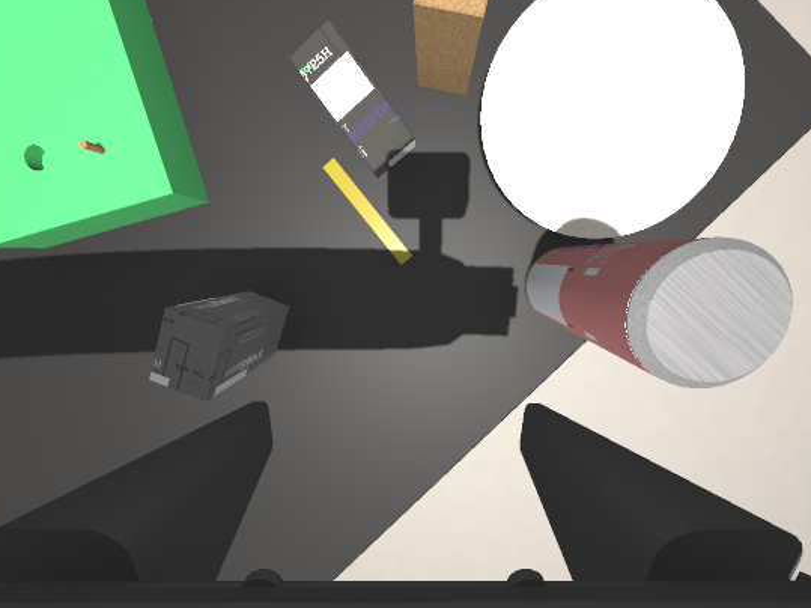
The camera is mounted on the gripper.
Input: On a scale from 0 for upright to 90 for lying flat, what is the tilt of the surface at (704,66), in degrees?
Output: 62
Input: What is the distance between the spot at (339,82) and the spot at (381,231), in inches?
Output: 4
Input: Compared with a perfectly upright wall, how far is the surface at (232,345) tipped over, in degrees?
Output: 0
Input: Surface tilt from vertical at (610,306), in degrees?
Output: 0
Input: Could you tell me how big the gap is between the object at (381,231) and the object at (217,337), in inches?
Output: 3
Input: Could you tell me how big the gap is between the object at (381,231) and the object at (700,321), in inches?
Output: 3
